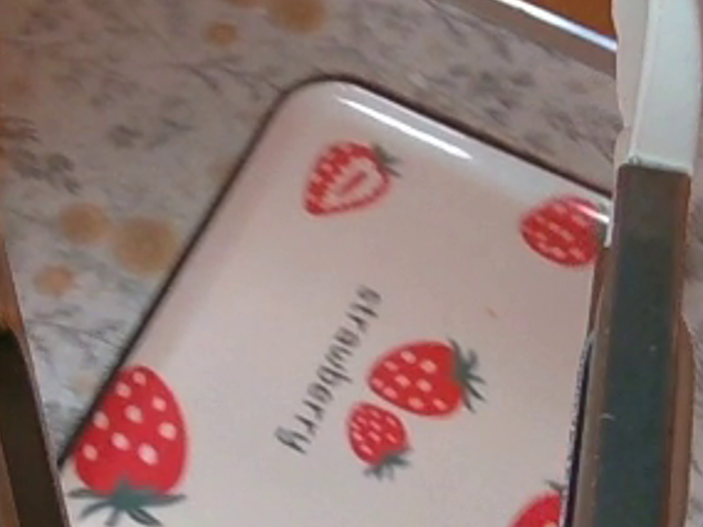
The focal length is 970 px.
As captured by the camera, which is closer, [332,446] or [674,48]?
[674,48]

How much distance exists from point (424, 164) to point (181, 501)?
10.11 inches

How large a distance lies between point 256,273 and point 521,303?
156mm

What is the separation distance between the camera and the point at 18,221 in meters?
0.553

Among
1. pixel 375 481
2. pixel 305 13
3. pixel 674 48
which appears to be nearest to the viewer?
pixel 674 48

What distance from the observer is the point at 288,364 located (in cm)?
53.1

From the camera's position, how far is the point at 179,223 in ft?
1.864

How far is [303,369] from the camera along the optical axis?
0.531 m

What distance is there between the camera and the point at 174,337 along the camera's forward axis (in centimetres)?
52.8

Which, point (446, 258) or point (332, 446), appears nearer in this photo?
point (332, 446)

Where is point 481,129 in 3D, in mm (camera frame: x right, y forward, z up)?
(82, 634, 84)

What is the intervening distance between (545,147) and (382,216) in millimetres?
125

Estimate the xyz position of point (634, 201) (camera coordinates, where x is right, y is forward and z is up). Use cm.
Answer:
(2.5, 8.8, 0.5)

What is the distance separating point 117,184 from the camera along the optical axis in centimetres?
57.5

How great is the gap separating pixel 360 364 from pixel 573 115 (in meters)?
0.235

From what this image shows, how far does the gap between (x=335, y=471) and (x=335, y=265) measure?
12.4cm

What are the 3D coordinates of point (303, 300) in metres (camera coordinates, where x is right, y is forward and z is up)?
(-0.028, 0.551, -0.022)

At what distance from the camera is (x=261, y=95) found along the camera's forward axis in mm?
621

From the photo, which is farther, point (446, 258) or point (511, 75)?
point (511, 75)

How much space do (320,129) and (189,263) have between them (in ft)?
0.406

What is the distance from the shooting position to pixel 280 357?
532 mm

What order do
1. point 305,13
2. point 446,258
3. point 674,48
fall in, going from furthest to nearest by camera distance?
point 305,13, point 446,258, point 674,48

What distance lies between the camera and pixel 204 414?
51.0 centimetres
